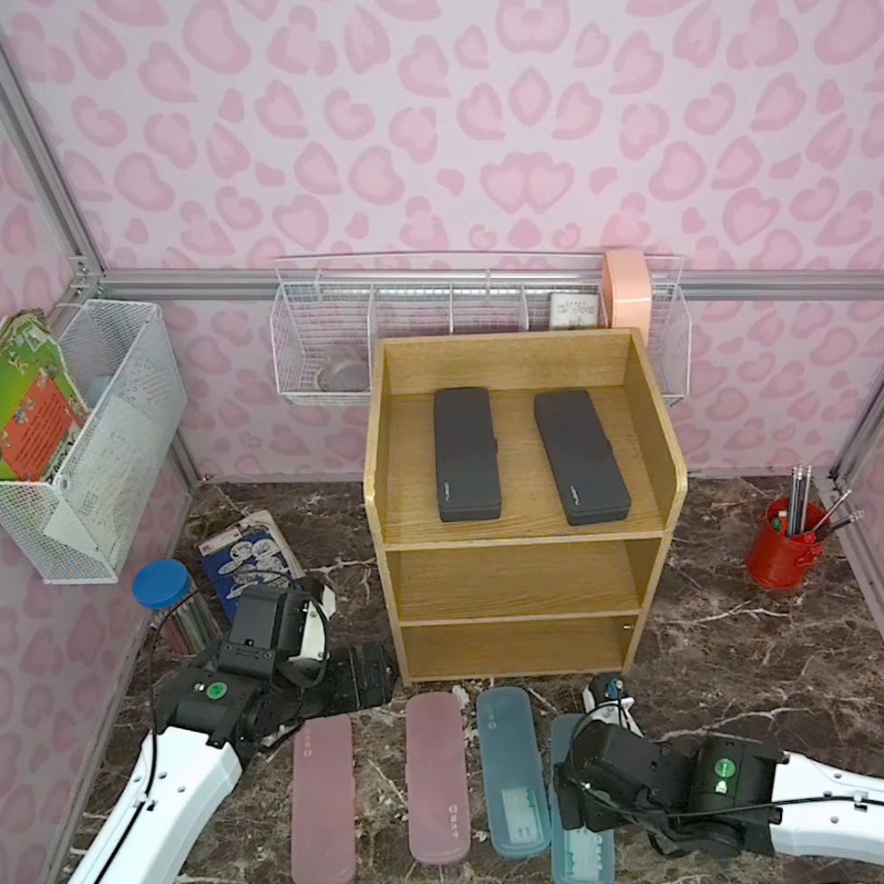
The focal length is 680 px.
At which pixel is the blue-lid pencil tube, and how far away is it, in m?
(183, 622), 0.875 m
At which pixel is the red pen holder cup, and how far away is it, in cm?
(789, 539), 102.3 cm
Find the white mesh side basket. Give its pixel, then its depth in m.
(78, 524), 0.736 m
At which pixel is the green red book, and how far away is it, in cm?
(16, 411), 73.4 cm
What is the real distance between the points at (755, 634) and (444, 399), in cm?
58.6
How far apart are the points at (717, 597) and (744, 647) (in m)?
0.093
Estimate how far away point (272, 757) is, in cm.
90.9
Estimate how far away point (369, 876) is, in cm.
81.6
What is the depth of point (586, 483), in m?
0.743
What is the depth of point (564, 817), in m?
0.694
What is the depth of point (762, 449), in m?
1.238
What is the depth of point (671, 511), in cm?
70.9
